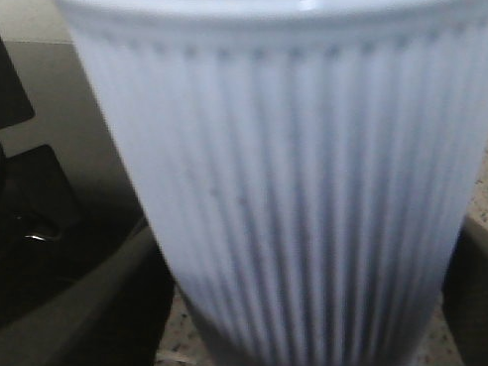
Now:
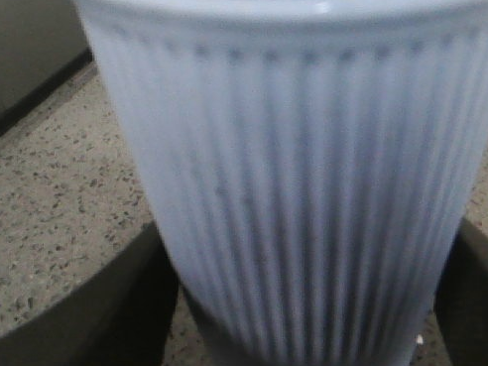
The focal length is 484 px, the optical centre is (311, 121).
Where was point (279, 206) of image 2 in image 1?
moved
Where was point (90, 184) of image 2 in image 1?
hidden
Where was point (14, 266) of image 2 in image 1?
out of view
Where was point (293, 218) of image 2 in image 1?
moved
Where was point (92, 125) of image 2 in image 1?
hidden
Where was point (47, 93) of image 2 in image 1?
hidden
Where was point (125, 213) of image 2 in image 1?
hidden
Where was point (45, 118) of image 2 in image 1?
hidden
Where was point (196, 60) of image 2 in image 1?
moved
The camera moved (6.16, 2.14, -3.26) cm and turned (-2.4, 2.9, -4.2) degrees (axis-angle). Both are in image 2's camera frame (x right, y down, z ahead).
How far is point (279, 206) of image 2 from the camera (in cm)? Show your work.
Match in image 1: it moved, so can't triangulate
Estimated depth ≈ 6.3 cm
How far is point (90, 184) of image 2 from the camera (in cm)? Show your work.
Match in image 1: hidden, so can't triangulate
Estimated depth ≈ 19.1 cm
